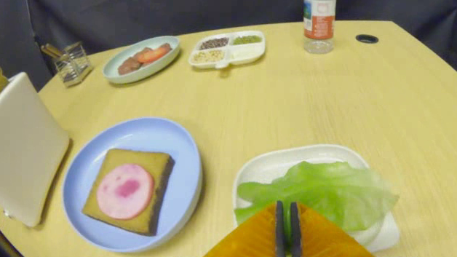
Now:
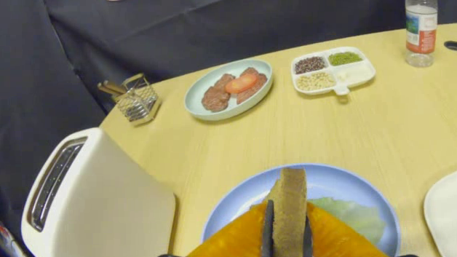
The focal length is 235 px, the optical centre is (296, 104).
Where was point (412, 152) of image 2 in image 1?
[256, 124]
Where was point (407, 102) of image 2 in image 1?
[280, 82]
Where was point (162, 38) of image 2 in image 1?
[110, 14]
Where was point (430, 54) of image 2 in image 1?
[327, 41]
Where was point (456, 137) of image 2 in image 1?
[313, 118]
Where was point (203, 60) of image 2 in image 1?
[139, 36]
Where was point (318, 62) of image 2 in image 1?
[222, 41]
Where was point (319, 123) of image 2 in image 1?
[192, 92]
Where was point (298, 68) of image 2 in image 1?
[202, 46]
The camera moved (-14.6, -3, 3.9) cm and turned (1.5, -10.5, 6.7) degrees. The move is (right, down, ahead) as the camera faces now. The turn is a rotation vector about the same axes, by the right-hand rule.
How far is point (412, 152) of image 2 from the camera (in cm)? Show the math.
In image 1: (256, 124)
Lens distortion: too large to triangulate
Depth by eye: about 28.0 cm
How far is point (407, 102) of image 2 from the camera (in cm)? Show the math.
In image 1: (280, 82)
Lens distortion: too large to triangulate
Depth by eye: about 36.7 cm
